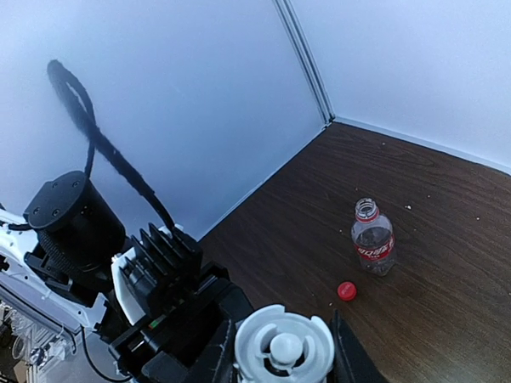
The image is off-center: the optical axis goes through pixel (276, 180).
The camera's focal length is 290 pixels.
Where does the small bottle lie, in centimeters, relative to the point between the gripper's closed fingertips? Use camera axes x right, y down, z forward.
(13.2, 2.5, 28.8)
